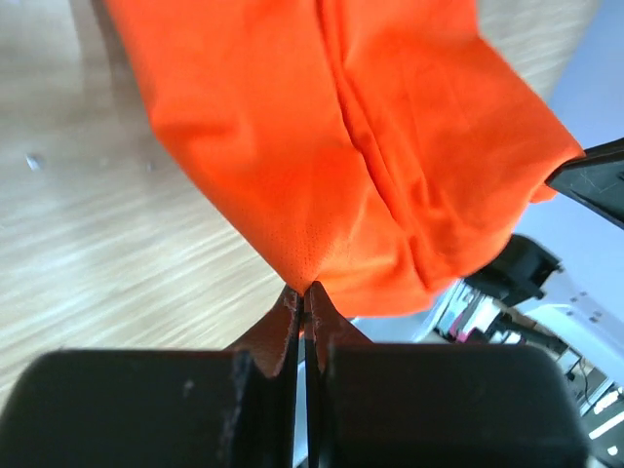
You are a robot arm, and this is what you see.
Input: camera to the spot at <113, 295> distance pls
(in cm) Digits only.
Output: 20.1
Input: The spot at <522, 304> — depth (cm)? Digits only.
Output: 47.3
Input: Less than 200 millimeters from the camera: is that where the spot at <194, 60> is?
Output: Yep.
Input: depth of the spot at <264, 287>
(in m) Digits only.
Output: 0.308
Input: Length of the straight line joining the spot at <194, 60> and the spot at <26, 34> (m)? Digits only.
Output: 0.052
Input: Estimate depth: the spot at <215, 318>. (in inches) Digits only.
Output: 11.1
